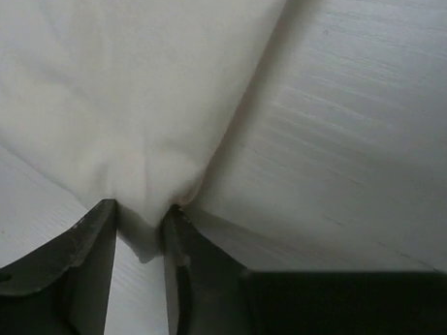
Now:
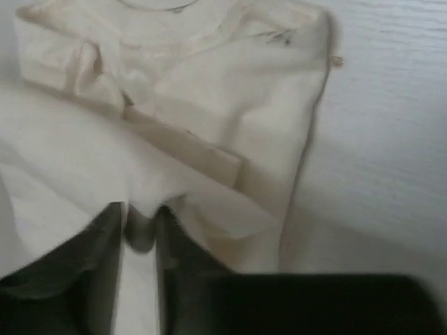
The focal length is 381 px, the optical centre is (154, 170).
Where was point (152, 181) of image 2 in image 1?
moved
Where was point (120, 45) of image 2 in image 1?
out of view
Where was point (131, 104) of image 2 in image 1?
out of view
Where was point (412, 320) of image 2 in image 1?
on the gripper
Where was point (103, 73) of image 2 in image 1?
out of view
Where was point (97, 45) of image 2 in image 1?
out of view
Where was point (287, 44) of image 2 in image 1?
out of view
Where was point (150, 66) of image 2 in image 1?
out of view
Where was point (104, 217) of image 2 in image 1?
on the gripper
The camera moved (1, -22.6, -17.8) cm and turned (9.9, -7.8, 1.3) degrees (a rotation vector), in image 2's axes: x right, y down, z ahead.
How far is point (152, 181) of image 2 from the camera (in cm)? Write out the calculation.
In image 1: it moved, so can't triangulate
Depth by eye ≈ 16.0 cm
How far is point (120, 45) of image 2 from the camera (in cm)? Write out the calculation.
In image 1: out of view, so can't triangulate
Depth by eye ≈ 26.6 cm
